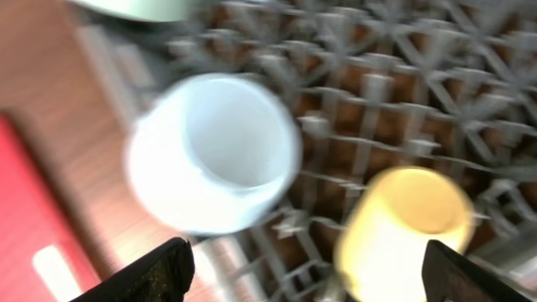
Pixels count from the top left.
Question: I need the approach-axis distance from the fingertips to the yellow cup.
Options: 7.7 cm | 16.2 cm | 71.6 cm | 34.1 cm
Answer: 7.7 cm

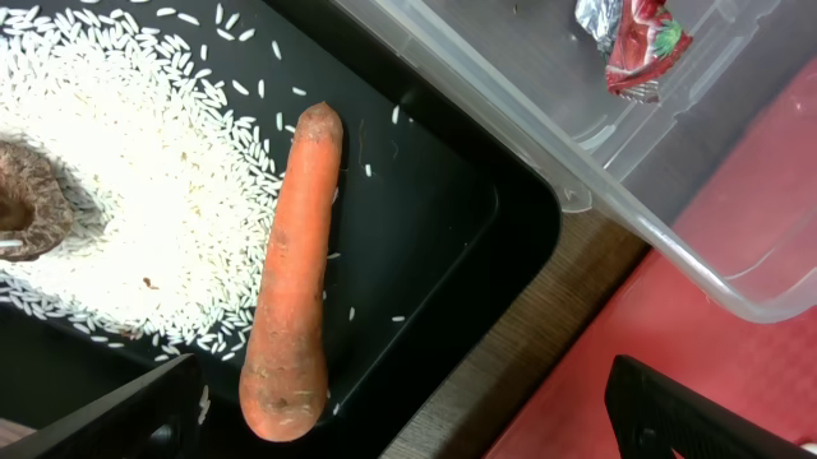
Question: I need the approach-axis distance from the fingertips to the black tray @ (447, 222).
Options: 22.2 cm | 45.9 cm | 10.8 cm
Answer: 10.8 cm

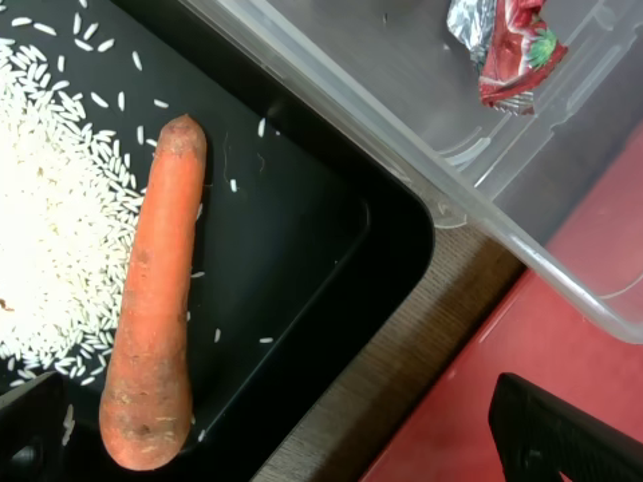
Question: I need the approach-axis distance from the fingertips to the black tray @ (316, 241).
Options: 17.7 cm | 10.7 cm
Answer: 10.7 cm

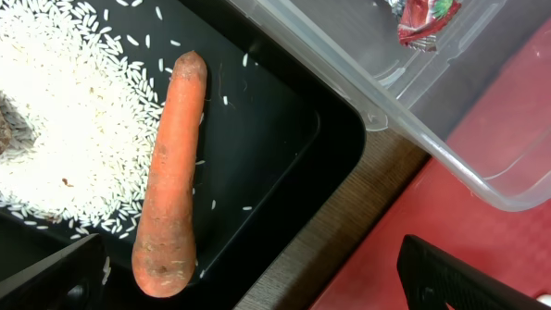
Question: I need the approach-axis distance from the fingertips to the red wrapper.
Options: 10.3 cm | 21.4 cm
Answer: 10.3 cm

